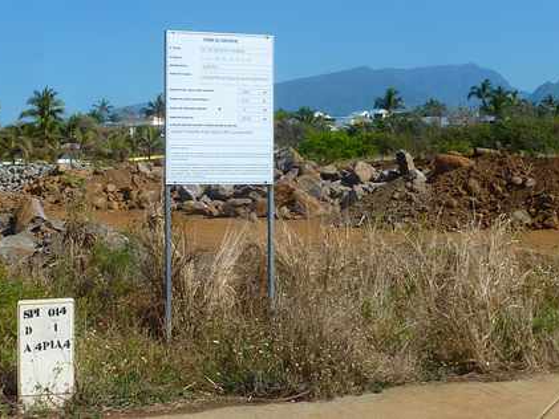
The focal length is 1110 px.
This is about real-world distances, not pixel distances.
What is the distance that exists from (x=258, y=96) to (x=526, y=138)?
41971 millimetres

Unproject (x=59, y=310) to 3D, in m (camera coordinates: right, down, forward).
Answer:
(-1.27, 0.58, 6.32)

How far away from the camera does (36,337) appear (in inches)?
245

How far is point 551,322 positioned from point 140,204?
16950mm

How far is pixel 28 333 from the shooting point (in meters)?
6.22

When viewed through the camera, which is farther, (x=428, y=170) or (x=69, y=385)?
(x=428, y=170)

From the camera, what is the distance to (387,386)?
6.92 metres

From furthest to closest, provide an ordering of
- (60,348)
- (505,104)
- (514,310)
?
1. (505,104)
2. (514,310)
3. (60,348)

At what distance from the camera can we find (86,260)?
8.98 meters

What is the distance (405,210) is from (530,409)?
13.2 metres

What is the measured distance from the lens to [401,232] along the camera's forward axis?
9.59 meters

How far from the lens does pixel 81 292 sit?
8.56 m

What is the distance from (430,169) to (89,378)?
19.1 m

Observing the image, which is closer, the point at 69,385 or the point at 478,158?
the point at 69,385

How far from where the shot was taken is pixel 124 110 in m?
15.6

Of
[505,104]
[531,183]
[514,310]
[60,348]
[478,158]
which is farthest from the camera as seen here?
[505,104]

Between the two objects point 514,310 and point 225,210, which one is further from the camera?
point 225,210

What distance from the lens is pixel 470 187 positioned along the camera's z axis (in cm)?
2094

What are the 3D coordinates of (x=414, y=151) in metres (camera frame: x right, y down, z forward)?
(6.04, -2.58, 49.94)

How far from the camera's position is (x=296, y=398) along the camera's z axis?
6645 millimetres

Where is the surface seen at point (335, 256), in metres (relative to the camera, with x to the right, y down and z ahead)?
(0.43, 0.37, 8.64)

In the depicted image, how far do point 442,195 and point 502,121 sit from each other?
34387mm

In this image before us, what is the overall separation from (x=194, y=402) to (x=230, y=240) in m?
2.16
